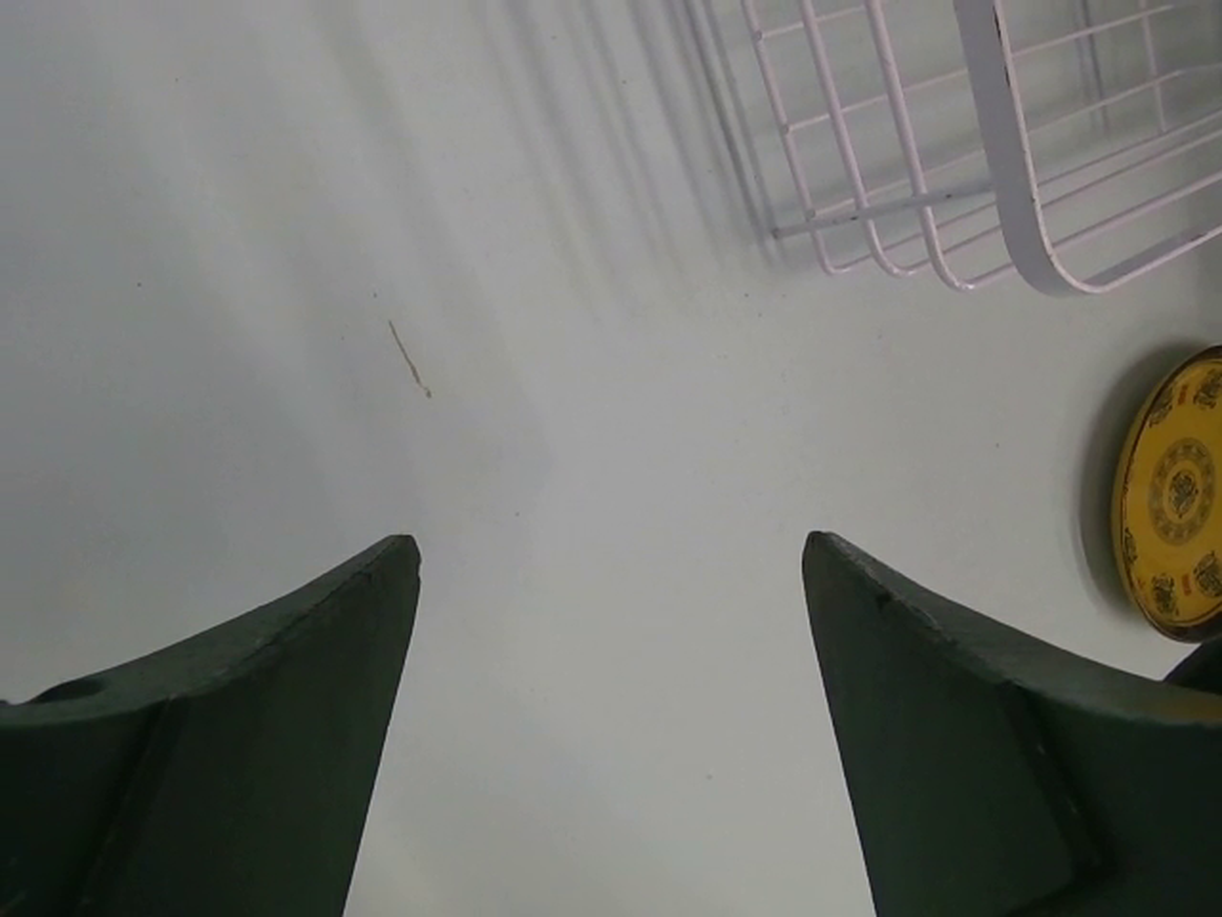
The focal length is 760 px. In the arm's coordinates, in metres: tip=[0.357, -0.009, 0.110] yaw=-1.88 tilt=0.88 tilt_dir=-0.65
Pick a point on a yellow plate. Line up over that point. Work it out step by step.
Yellow plate: at (1169, 493)
Going straight down, the gripper lands at: (499, 476)
Gap right in the picture ≈ 0.353 m
Gap up in the picture ≈ -0.029 m
Picture right, in the arm's axes = (cos(yaw), sin(yaw)) = (cos(-1.88), sin(-1.88)) = (-0.304, -0.953)
Picture up, in the arm's axes = (-sin(yaw), cos(yaw)) = (0.953, -0.304)
Move = gap right × picture right + gap up × picture up = 0.353 × (-0.304, -0.953) + (-0.029) × (0.953, -0.304) = (-0.135, -0.328) m
Target = tip + move = (0.357, -0.009) + (-0.135, -0.328) = (0.222, -0.337) m
Distance to move = √((-0.135)² + (-0.328)²) = 0.355 m
Lined up before the move (within 0.02 m)? 0.355 ≥ 0.02, so no
